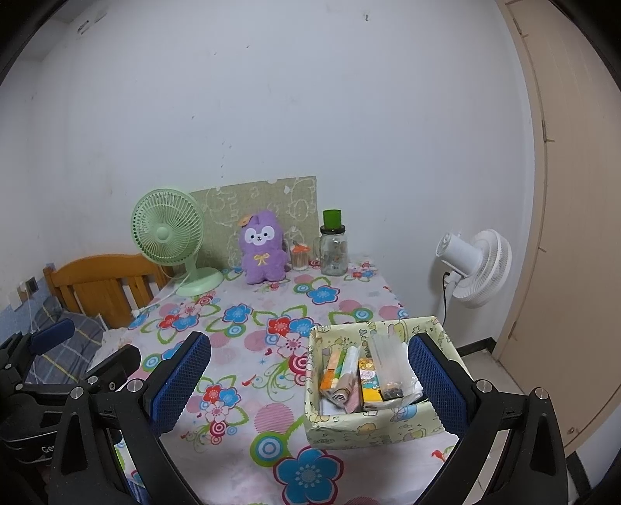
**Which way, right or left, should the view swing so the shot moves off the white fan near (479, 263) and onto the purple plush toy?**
Left.

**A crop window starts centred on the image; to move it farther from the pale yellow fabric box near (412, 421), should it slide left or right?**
Left.

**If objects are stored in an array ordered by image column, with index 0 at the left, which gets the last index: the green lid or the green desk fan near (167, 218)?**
The green lid.

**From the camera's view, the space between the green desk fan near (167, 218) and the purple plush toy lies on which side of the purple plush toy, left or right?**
Left.

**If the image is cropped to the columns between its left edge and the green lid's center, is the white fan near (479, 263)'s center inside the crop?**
No.

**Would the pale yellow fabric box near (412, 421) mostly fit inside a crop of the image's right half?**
Yes.

